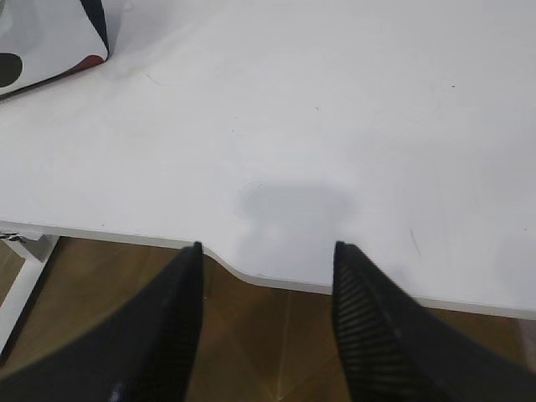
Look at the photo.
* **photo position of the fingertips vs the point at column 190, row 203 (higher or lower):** Lower
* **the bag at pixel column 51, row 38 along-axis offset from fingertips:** 382 mm
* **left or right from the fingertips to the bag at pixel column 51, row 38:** Left
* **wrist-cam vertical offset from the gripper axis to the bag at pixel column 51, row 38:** 33 mm up
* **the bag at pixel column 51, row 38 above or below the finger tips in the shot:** Above
